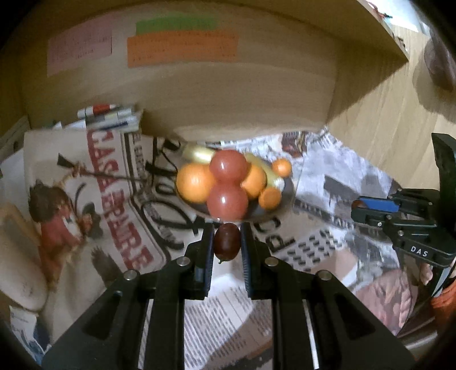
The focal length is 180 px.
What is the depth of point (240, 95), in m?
0.336
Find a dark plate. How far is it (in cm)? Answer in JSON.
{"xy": [286, 199], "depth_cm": 24.9}
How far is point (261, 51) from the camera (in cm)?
28.1
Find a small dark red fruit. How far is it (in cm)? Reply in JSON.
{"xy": [226, 241], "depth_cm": 11.2}
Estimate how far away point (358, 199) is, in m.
0.169
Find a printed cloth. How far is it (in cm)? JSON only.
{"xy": [85, 199], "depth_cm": 19.3}
